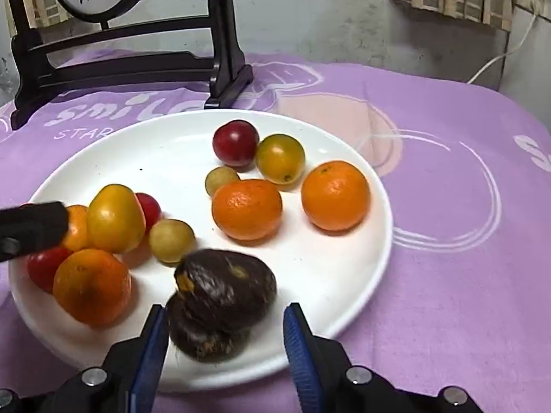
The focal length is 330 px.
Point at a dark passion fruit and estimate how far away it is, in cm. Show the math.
Location: (225, 290)
Endpoints: (178, 291), (276, 291)
Span in pixels = 276 - 178 = 98 px
Actual span ≈ 4.2 cm
Depth = focal length · actual span / span in pixels = 330 · 4.2 / 98 = 14.1 cm
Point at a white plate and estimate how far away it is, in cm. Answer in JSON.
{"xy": [358, 265], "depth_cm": 17.7}
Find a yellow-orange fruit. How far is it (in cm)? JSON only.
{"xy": [115, 218], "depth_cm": 18.0}
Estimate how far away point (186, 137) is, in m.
0.301
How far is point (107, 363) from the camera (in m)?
0.085
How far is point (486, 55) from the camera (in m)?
0.654
